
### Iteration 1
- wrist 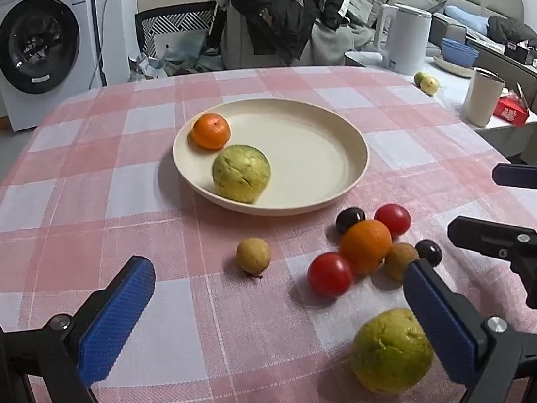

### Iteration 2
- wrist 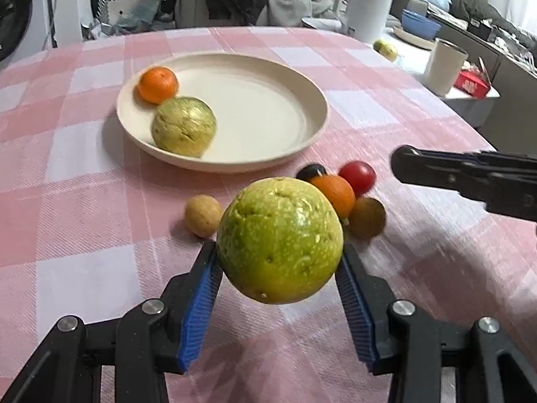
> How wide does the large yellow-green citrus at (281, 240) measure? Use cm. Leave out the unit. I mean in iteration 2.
4.7
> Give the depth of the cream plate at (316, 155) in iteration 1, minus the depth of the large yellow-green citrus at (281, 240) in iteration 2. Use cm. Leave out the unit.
28.4
